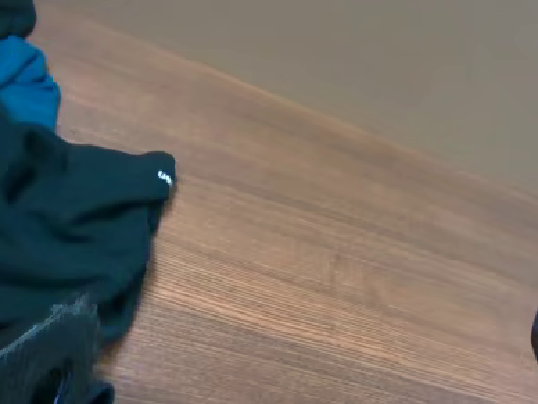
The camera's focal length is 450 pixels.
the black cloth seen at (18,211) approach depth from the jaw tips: 6.2 inches
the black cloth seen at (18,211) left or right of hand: left
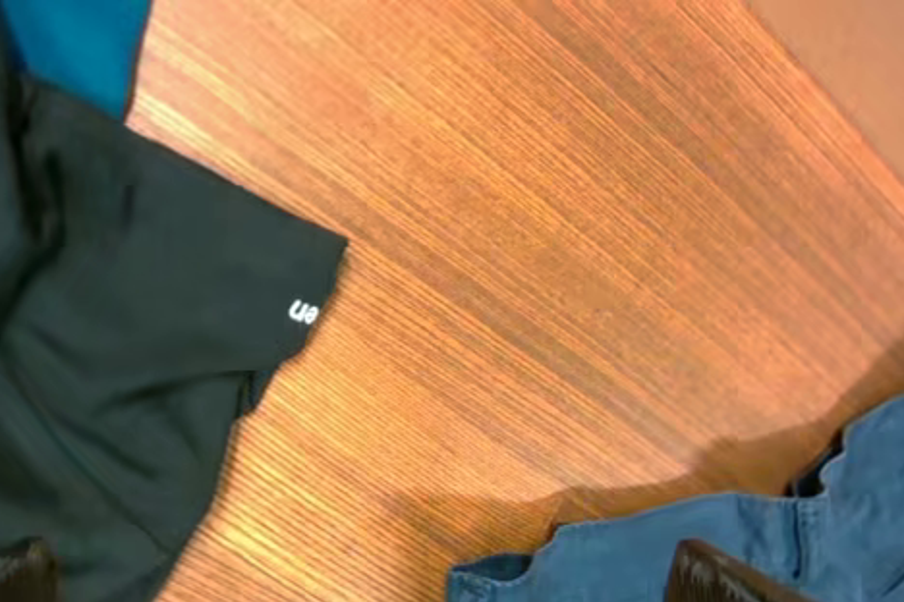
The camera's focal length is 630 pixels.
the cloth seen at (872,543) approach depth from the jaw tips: 7.5 inches
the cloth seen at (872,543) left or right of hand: right
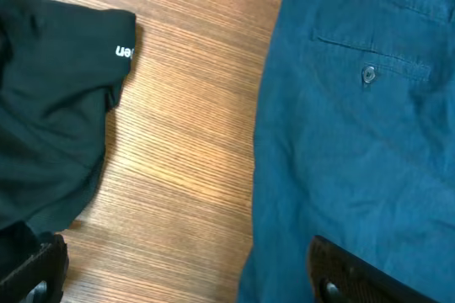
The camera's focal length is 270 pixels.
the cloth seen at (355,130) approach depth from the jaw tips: 6.4 inches
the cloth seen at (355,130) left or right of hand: right
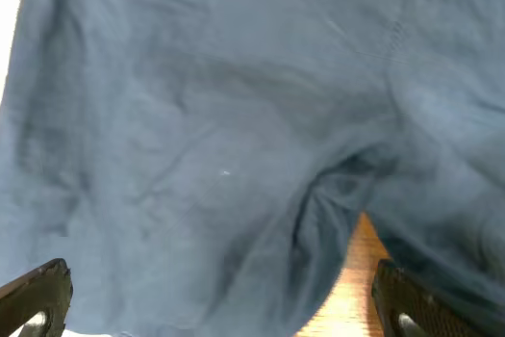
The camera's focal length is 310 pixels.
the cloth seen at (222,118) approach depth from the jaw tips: 5.7 inches
